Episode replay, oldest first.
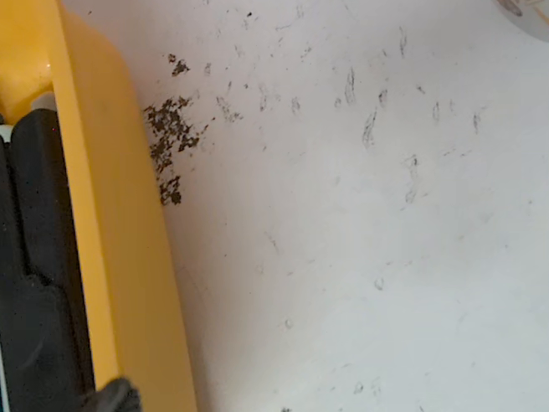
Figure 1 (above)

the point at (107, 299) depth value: 189 mm
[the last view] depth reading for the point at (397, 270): 225 mm
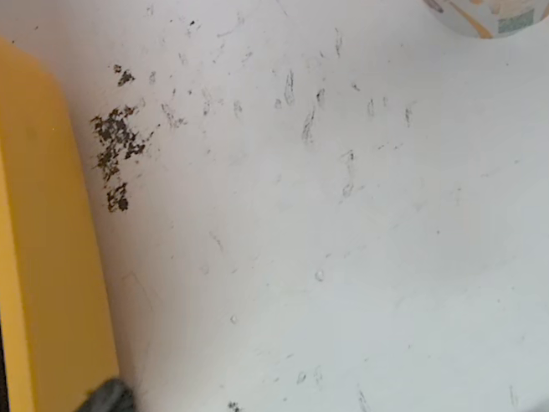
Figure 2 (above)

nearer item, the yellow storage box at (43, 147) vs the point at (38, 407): the point at (38, 407)
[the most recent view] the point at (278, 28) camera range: 257 mm
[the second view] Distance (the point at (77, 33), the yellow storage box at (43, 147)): 86 mm
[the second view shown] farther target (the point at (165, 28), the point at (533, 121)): the point at (165, 28)
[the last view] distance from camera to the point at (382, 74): 236 mm
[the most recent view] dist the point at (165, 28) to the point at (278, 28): 60 mm
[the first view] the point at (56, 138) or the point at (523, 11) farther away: the point at (56, 138)
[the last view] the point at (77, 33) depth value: 299 mm
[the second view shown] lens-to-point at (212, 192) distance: 261 mm
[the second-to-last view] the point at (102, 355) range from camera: 187 mm
